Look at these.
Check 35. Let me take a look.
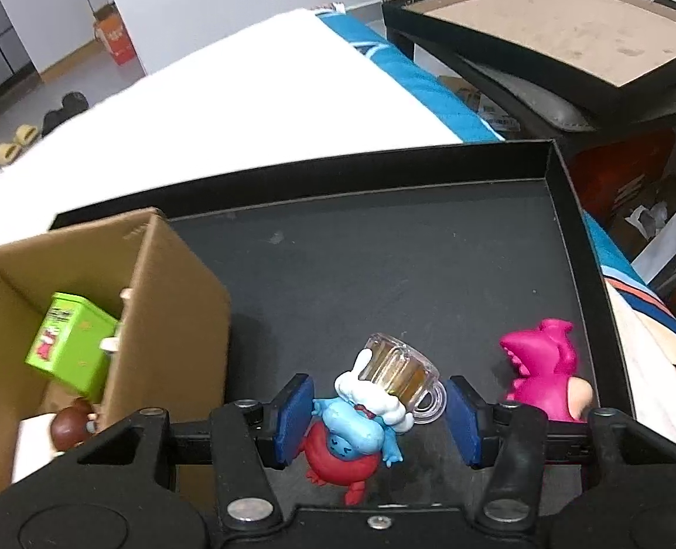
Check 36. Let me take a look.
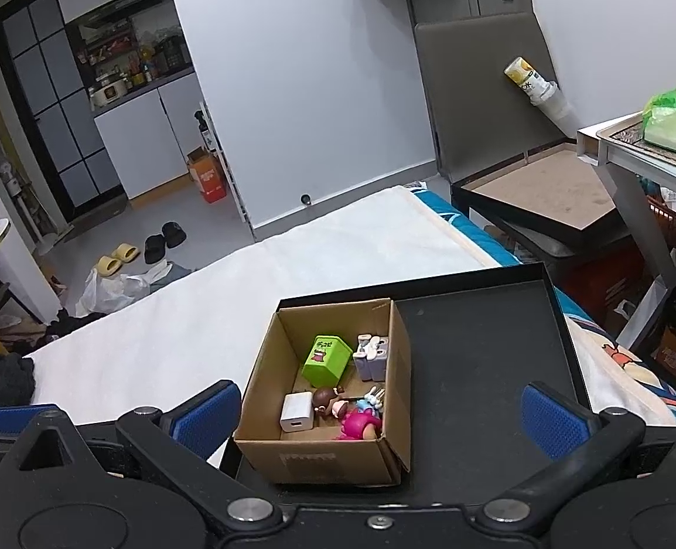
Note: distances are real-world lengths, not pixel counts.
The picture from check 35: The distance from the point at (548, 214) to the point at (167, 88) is 473 millimeters.
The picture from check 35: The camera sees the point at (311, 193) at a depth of 308 millimeters.
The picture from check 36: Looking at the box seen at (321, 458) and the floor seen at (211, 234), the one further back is the floor.
